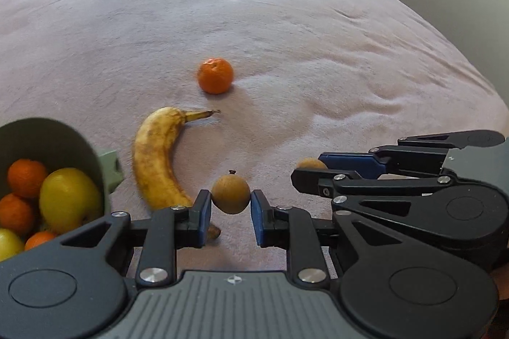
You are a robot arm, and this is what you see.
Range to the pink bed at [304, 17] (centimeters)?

50.2 centimeters

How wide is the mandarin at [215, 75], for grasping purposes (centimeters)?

4.7 centimeters

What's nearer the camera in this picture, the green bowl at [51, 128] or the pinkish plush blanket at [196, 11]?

The green bowl

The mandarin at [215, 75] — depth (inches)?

12.9 inches

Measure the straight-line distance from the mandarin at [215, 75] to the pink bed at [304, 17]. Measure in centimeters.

29.1 centimeters

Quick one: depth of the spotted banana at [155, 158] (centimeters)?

24.4 centimeters

